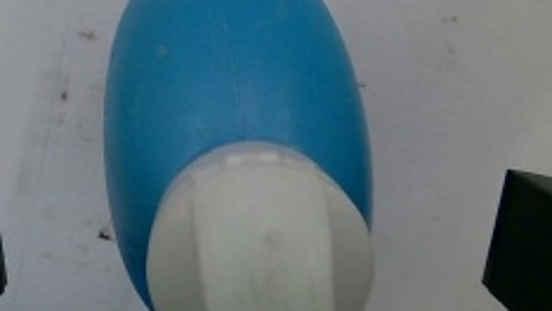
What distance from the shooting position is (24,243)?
25.6 cm

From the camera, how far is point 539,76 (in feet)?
0.91

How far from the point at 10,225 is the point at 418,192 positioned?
0.22 meters

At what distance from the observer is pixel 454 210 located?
290 millimetres

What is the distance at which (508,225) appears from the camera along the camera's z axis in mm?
99

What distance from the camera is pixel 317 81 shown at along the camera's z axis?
91mm

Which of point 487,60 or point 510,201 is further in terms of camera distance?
point 487,60

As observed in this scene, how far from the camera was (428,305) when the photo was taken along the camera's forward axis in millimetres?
302

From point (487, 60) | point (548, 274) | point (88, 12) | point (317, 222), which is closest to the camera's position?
point (317, 222)

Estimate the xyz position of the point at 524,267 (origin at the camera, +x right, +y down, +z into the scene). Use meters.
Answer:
(0.042, 0.020, 0.095)

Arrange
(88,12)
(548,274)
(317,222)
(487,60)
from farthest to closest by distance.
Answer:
(487,60)
(88,12)
(548,274)
(317,222)

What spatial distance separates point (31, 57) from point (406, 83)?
185 mm

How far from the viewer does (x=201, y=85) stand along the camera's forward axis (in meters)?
0.09

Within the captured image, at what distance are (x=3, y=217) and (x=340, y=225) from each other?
235 mm

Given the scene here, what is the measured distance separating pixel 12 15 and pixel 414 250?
0.24 m

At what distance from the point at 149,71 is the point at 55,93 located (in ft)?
0.58

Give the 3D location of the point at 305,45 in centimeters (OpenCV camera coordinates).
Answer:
(0.5, -1.9, 9.3)

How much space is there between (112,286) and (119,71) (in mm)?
204

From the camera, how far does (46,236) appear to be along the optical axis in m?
0.26

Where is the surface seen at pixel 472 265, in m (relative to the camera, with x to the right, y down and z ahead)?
(0.107, 0.061, 0.300)

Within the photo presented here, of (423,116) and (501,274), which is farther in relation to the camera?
(423,116)

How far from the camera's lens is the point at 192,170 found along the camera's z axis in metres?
0.08

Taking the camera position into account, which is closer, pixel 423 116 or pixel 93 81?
pixel 93 81
